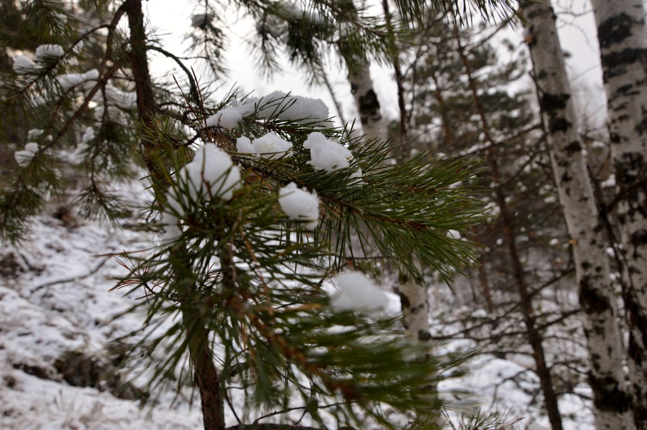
[INFO] distance between the white birch trunk at (404, 284) and the tree trunk at (365, 99): 0.79 m
[INFO] estimated depth of the white birch trunk at (404, 284): 1.68 m
